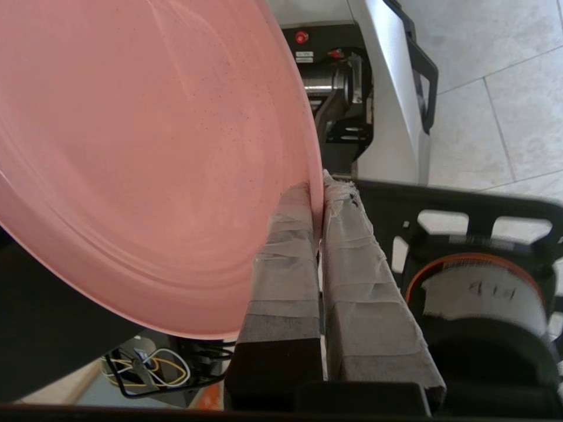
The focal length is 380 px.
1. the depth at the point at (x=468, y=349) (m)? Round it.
It's roughly 0.21 m from the lens.
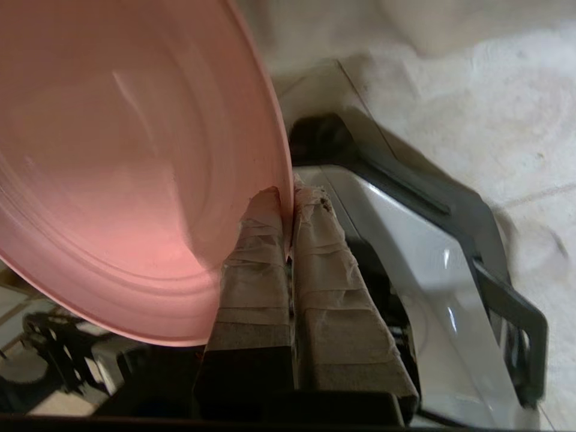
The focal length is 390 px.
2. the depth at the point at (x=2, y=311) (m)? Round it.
It's roughly 1.36 m from the lens.
